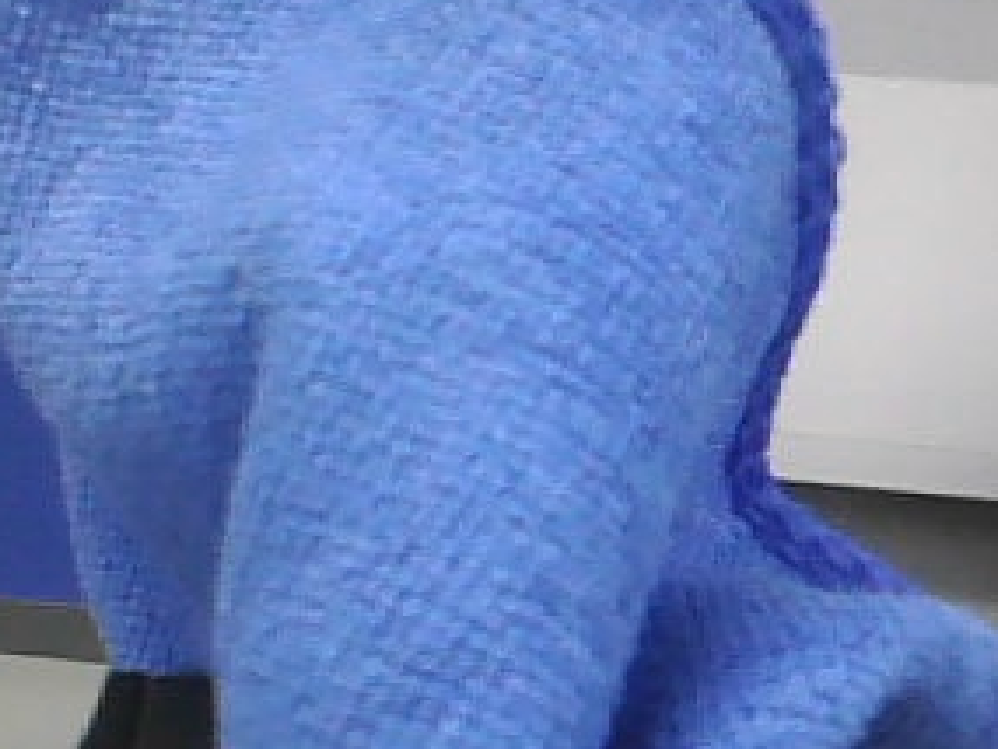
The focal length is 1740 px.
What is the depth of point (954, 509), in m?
1.762
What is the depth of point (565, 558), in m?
0.086
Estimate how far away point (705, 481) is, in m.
0.104
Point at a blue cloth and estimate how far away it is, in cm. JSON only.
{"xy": [383, 96], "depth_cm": 10.0}
